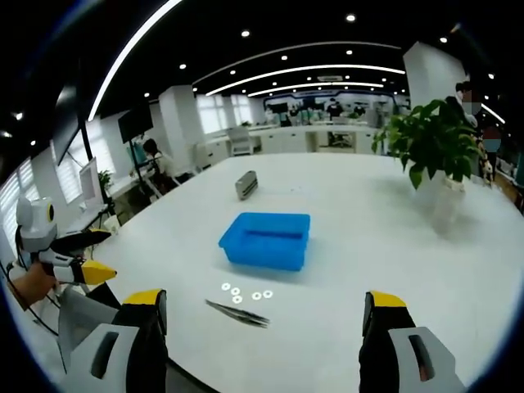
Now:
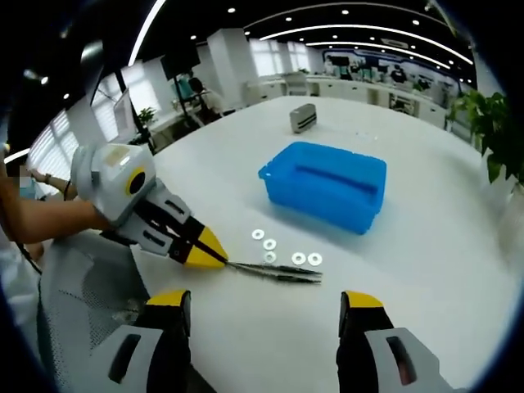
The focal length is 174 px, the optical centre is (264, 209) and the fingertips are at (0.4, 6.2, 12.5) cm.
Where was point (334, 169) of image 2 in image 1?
[273, 228]
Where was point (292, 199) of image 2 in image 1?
[245, 258]
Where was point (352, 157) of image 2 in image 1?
[285, 217]
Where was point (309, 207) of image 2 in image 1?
[258, 261]
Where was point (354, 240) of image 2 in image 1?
[294, 275]
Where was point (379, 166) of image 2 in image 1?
[305, 219]
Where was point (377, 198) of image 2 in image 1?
[302, 244]
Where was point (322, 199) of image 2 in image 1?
[265, 254]
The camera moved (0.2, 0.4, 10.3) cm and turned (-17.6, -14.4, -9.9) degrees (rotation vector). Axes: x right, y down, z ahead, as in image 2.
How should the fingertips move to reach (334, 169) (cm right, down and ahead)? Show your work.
Match in image 1: (273, 228)
Lens distortion: too large to triangulate
Depth by eye ≈ 27.6 cm
Right of the camera ≈ 12.1 cm
Down from the camera ≈ -6.9 cm
From the fingertips = (right, down, depth) - fingertips = (12.1, -6.9, 27.6) - (0.4, 6.2, 12.5) = (11.7, -13.1, 15.1) cm
Would the fingertips close on that exact spot? no
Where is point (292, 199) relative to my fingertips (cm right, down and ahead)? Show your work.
Match in image 1: (245, 258)
Lens distortion: small
Corrected for the turn = (245, 258) rotated by (17.6, 14.4, 9.9) degrees = (286, 203)
Disparity in x = 286 - 292 = -6 px, too small to triangulate
Depth by eye ≈ 23.6 cm
Right of the camera = (x - centre x) · depth / focal length = (292 - 264) · 23.6 / 174 = 3.8 cm
Down from the camera = (y - centre y) · depth / focal length = (199 - 209) · 23.6 / 174 = -1.4 cm
From the fingertips = (right, down, depth) - fingertips = (3.8, -1.4, 23.6) - (0.4, 6.2, 12.5) = (3.4, -7.6, 11.1) cm
Would the fingertips close on that exact spot? no
